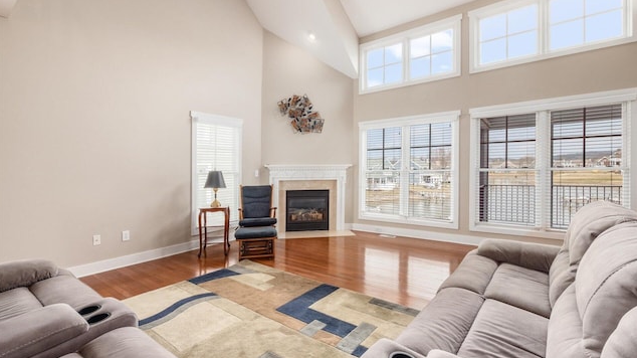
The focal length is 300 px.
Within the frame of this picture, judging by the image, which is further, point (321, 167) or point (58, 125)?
point (321, 167)

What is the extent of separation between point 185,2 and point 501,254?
5202 mm

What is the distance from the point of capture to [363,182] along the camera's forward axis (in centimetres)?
640

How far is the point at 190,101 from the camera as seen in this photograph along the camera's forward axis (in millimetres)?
4603

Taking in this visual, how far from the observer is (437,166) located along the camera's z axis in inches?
220

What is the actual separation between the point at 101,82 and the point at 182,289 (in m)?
2.66

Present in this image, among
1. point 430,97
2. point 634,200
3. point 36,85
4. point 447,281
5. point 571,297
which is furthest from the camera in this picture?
point 430,97

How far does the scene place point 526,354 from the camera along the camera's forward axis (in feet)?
4.29

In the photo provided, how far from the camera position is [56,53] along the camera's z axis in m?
3.35

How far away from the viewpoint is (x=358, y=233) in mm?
5971

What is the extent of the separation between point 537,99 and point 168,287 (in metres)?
5.64

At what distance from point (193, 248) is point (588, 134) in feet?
20.0

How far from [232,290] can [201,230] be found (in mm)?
1587

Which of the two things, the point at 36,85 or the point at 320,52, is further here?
the point at 320,52

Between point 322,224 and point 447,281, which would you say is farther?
point 322,224

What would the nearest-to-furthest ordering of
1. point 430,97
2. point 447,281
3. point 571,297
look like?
point 571,297
point 447,281
point 430,97

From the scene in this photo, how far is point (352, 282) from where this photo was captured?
11.4 feet

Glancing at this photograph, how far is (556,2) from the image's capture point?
4.57 meters

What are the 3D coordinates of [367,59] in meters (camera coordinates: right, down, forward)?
(1.01, -2.48, 6.34)

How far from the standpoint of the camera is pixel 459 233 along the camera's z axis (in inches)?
208

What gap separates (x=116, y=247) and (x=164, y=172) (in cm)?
115

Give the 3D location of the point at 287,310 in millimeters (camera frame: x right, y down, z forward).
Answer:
(-278, 1190, 2757)

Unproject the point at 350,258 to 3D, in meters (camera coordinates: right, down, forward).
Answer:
(0.45, 1.14, 4.35)
